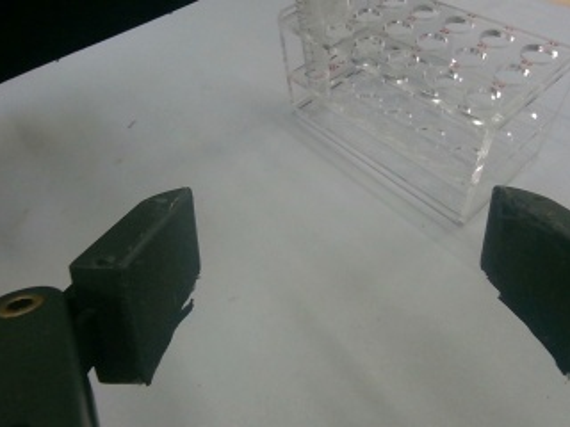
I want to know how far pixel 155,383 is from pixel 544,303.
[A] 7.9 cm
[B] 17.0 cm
B
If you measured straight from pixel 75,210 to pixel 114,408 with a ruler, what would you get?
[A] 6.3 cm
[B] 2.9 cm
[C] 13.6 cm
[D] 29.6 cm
C
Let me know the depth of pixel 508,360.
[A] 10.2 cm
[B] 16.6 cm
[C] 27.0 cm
B
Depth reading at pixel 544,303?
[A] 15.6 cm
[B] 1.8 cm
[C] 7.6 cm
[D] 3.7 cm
C
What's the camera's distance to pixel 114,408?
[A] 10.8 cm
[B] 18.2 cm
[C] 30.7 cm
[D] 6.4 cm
B
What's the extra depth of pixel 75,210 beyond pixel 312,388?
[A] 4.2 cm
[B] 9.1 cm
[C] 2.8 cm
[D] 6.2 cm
B
